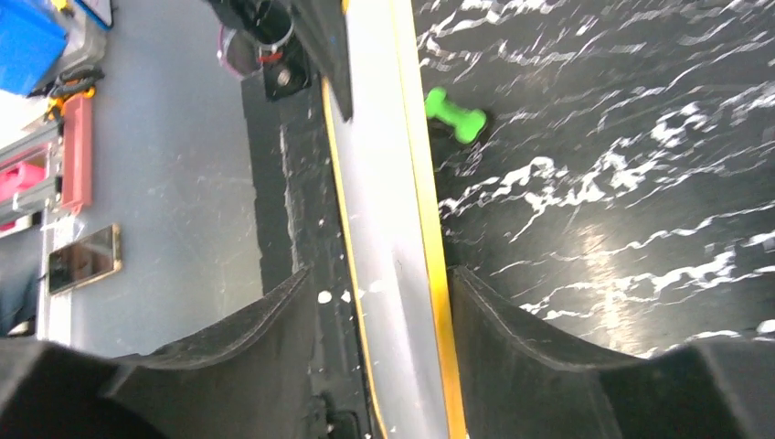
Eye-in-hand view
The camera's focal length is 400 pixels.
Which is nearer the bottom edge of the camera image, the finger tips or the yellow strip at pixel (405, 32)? The finger tips are nearer the bottom of the camera image than the yellow strip at pixel (405, 32).
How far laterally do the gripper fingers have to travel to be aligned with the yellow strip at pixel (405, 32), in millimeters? About 14 millimeters right.
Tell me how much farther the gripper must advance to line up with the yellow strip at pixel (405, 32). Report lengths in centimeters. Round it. 5 centimeters in the pointing direction.
